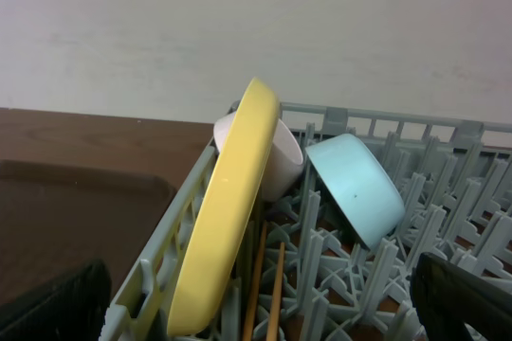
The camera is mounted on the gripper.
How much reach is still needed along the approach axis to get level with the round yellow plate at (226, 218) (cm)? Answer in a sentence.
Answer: In the gripper's forward direction, the gap from the tips to the round yellow plate at (226, 218) measures 5.0 cm.
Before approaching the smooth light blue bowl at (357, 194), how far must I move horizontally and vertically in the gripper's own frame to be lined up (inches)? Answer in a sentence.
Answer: The sideways and vertical offset from the gripper's axis to the smooth light blue bowl at (357, 194) is 3.3 in to the right and 2.2 in down.
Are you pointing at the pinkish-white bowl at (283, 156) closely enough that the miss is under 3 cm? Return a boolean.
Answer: false
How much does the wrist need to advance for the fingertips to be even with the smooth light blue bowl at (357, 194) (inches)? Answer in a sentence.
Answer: The approach-axis offset between the TCP and the smooth light blue bowl at (357, 194) is 6.1 in.
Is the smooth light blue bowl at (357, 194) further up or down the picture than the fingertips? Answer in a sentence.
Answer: In the picture, the smooth light blue bowl at (357, 194) appears further up.
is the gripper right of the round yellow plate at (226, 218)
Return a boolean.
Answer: true
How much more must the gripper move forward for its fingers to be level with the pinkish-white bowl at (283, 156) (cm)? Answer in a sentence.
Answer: The approach-axis offset between the TCP and the pinkish-white bowl at (283, 156) is 23.2 cm.
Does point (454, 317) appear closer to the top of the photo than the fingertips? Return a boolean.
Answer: False.
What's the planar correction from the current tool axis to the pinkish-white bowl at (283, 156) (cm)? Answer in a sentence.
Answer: To center the pinkish-white bowl at (283, 156) on the tool axis, the gripper moves 2.7 cm to the right and 5.3 cm down.
